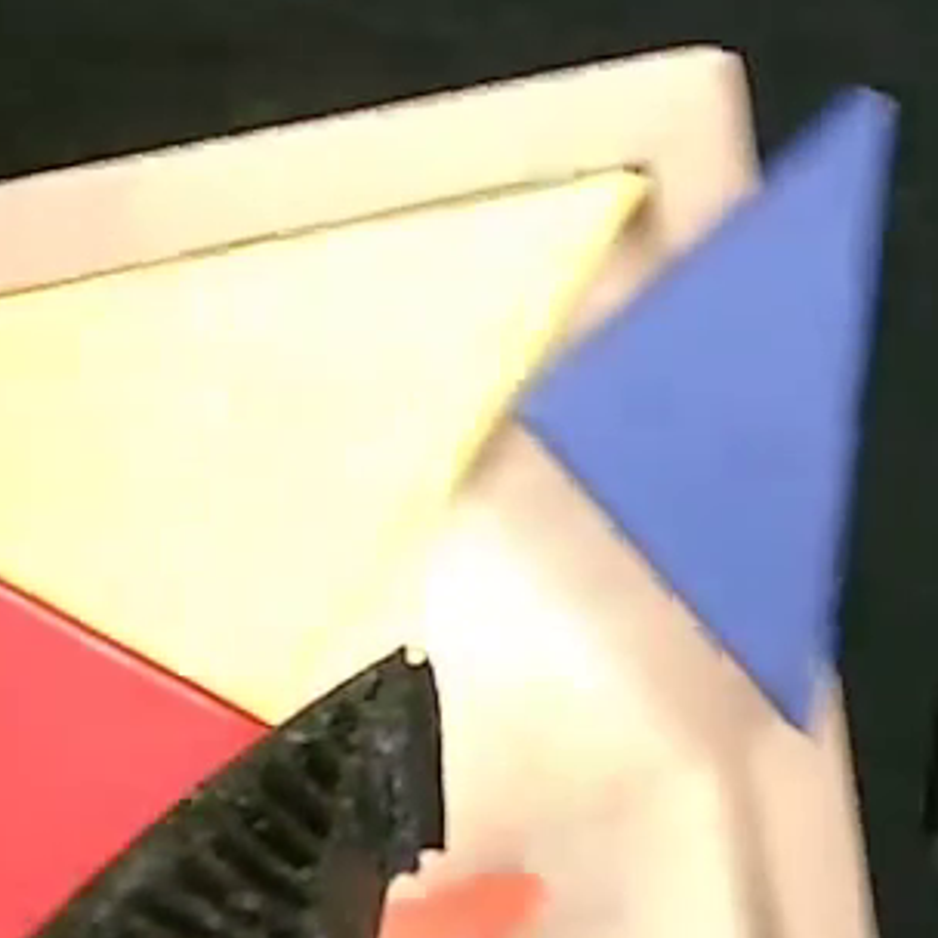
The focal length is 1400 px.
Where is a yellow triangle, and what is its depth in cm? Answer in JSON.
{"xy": [199, 452], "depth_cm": 15.6}
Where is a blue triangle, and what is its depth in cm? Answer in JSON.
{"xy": [701, 411], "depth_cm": 16.2}
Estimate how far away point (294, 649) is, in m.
0.164
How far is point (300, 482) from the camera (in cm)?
15.9
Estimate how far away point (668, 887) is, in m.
0.186
